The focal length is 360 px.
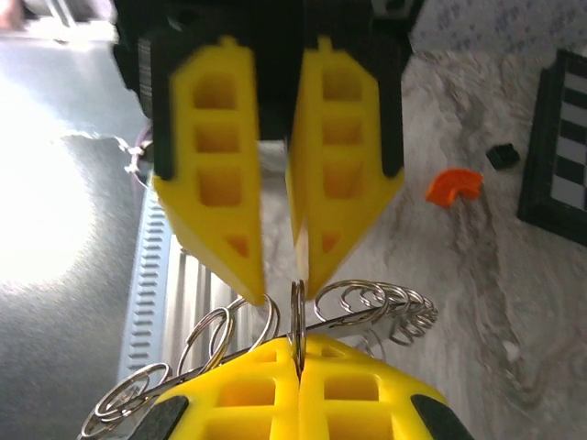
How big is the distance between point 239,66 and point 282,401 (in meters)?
0.08

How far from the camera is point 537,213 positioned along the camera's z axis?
46.4cm

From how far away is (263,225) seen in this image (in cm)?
45.4

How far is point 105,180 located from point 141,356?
0.23m

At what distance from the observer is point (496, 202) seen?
19.55 inches

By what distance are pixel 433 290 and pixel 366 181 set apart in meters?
0.38

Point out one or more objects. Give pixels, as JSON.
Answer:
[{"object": "keyring", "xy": [385, 302]}]

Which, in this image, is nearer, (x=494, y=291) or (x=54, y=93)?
(x=494, y=291)

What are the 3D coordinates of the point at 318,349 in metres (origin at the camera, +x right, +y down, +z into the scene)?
(0.006, 0.030, 0.084)

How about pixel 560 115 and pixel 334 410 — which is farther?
pixel 560 115

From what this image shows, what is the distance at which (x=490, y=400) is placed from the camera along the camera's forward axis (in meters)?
0.37

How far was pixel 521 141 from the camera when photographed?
55.7 cm

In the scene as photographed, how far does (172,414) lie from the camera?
59mm

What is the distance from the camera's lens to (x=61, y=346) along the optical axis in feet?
1.19

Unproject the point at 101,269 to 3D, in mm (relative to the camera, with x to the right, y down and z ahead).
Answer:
(-220, 56, 405)

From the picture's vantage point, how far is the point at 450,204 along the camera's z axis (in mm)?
486

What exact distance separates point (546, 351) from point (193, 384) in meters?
0.47
